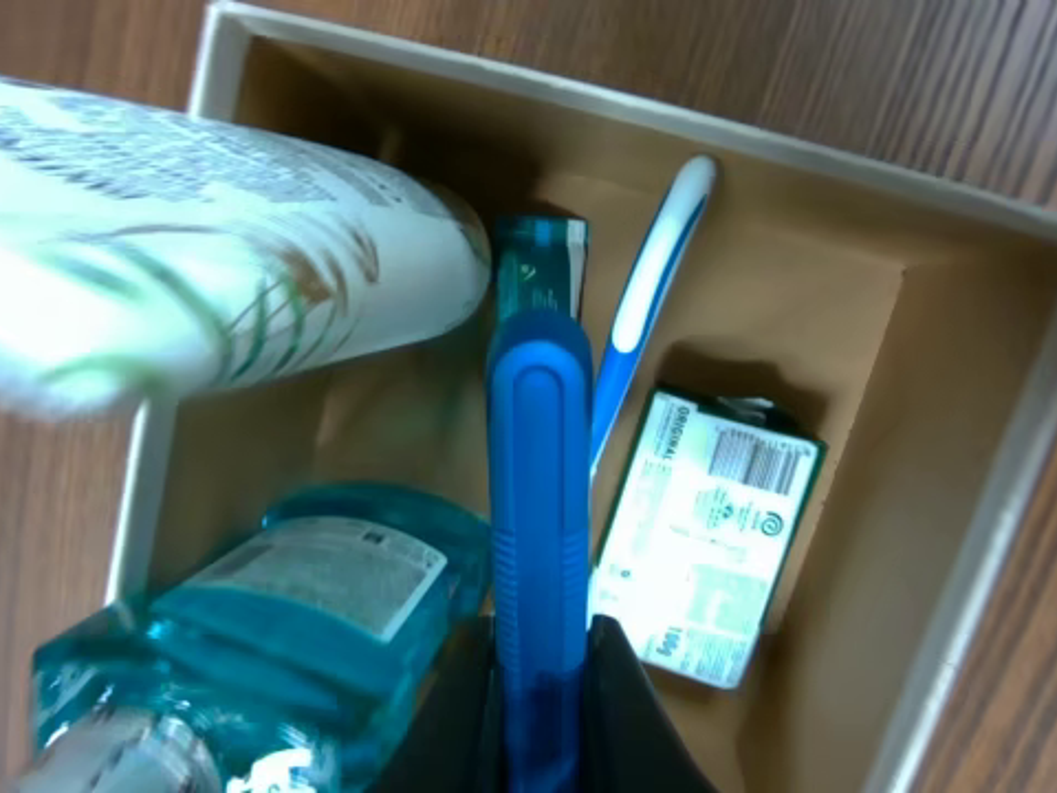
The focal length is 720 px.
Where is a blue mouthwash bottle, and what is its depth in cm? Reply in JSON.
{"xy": [232, 683], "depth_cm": 14.1}
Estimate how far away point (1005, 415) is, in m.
0.145
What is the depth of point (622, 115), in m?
0.142
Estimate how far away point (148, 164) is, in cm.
8.8
